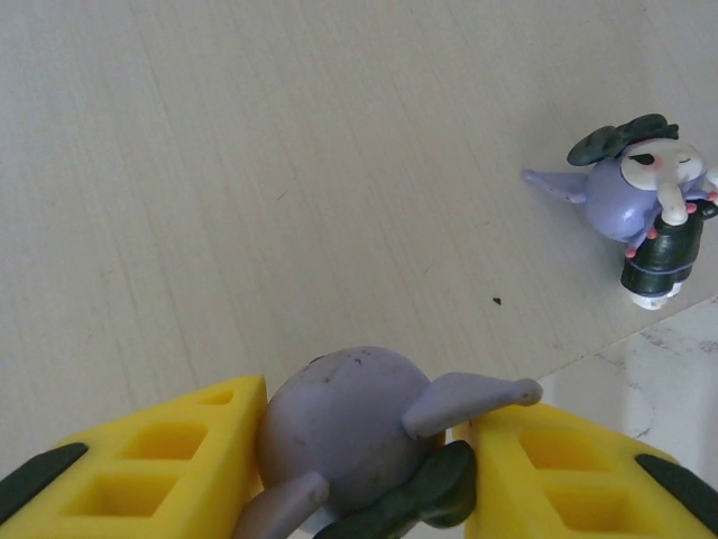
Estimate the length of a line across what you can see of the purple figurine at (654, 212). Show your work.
Real size ≈ 5.0 cm
Edge pixels: (587, 136), (695, 258)
Size in pixels = √((695 - 587)² + (258 - 136)²) = 163 px
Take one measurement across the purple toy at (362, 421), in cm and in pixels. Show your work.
Real size ≈ 2.7 cm
Edge pixels: (323, 357), (401, 484)
Size in pixels = √((401 - 323)² + (484 - 357)²) = 149 px
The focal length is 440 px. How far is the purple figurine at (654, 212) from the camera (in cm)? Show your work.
Depth = focal length · real size / size in pixels = 440 · 5.0 / 163 = 13.5 cm
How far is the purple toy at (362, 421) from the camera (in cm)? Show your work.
Depth = focal length · real size / size in pixels = 440 · 2.7 / 149 = 8.0 cm
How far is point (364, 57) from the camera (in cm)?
15.7
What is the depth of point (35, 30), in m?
0.138
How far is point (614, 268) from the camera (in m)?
0.154
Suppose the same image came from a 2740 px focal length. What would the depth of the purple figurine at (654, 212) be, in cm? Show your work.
Depth = focal length · real size / size in pixels = 2740 · 5.0 / 163 = 84.0 cm
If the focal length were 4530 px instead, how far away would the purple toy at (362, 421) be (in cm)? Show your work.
Depth = focal length · real size / size in pixels = 4530 · 2.7 / 149 = 82.1 cm
